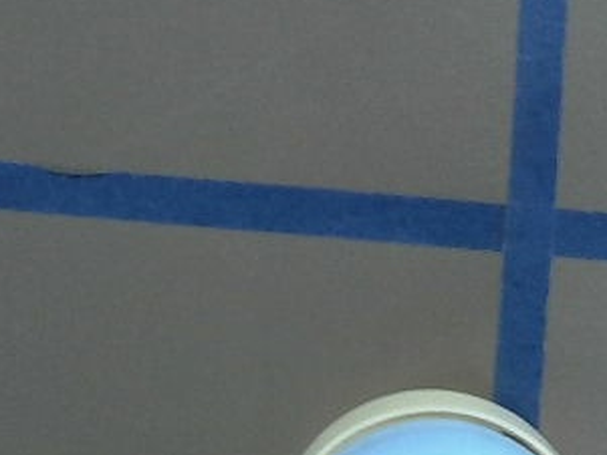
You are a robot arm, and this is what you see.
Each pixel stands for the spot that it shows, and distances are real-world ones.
Measured point to point, the point at [503, 206] and the point at [180, 79] are 70 mm apart.
Measured point to point, the point at [470, 351] and the point at [53, 33] are 107 mm apart.
Measured point to point, the point at [478, 439] and the point at [557, 419] are 30 mm apart.
Of the point at [122, 441] and the point at [478, 439], the lower depth value goes to the point at [478, 439].
The picture puts the point at [53, 33] at a depth of 192 mm.
From the viewpoint of this photo, the point at [557, 419] is 186 mm away.
The picture puts the point at [180, 79] at a depth of 190 mm.
